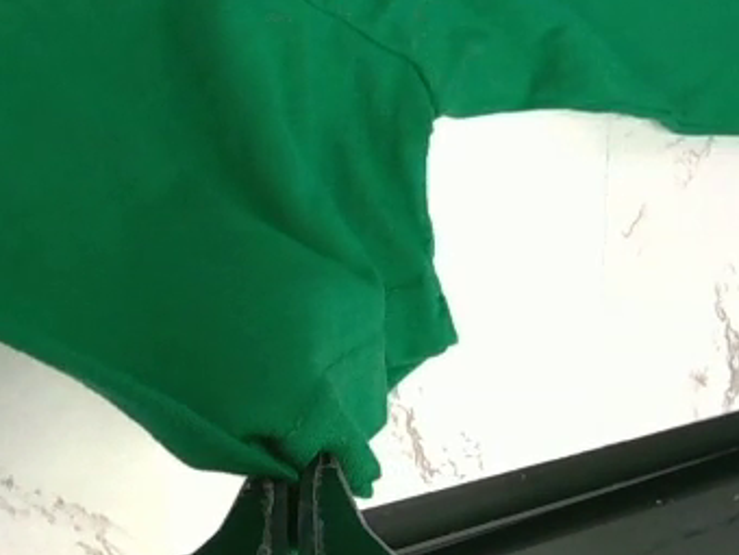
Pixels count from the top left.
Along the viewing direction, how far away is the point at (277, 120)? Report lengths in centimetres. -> about 21.4cm
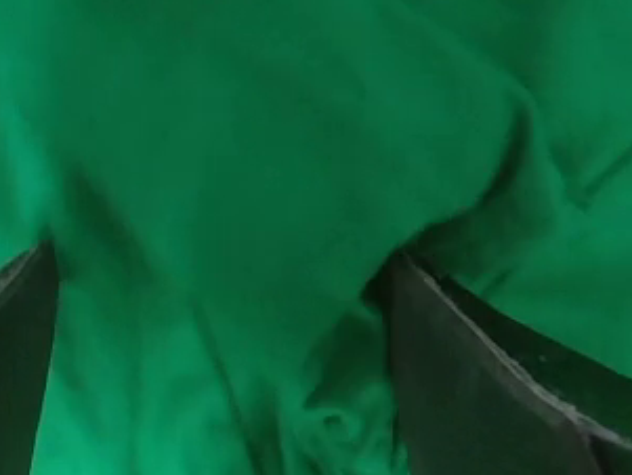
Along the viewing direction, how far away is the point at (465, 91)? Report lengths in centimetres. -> about 13.2cm
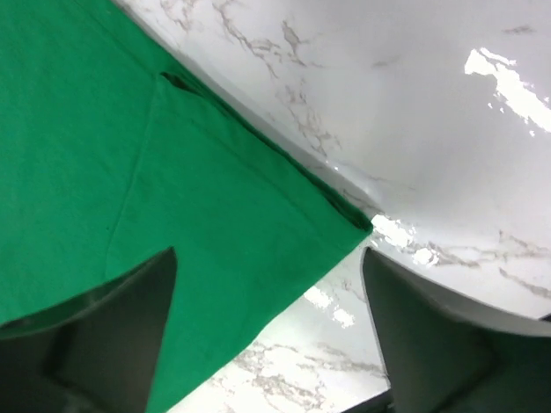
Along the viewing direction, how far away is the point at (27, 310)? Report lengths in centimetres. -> about 34.3cm
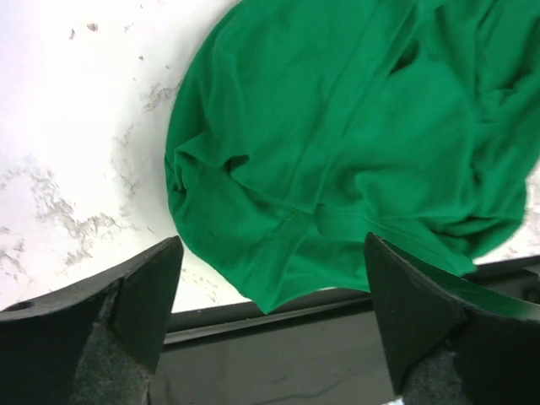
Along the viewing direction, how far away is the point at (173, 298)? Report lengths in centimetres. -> about 13.8cm
